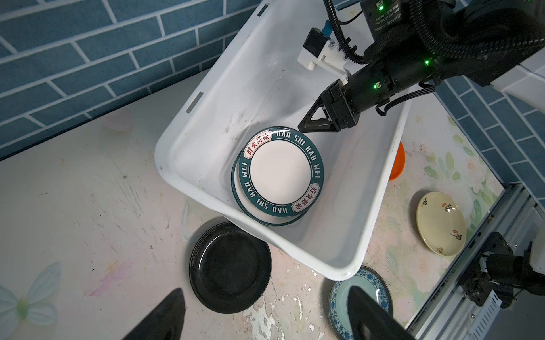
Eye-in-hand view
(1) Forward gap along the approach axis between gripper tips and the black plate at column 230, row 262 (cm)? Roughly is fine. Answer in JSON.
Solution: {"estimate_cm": 20}
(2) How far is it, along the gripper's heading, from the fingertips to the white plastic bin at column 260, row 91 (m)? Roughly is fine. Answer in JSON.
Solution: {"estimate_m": 0.43}
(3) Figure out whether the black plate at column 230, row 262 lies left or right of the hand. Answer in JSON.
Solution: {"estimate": "left"}
